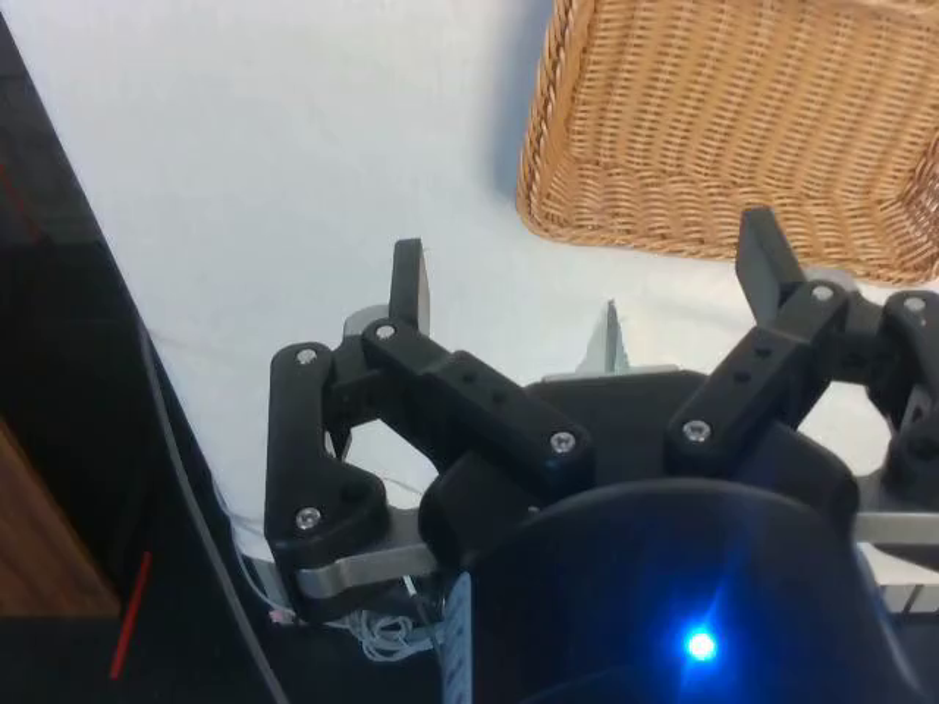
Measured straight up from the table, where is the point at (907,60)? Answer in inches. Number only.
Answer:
0.0
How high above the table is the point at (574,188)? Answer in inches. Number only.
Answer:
1.1
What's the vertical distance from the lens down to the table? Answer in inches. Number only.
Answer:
20.4
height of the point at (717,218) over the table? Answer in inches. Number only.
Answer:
1.2
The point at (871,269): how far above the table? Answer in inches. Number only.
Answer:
2.0
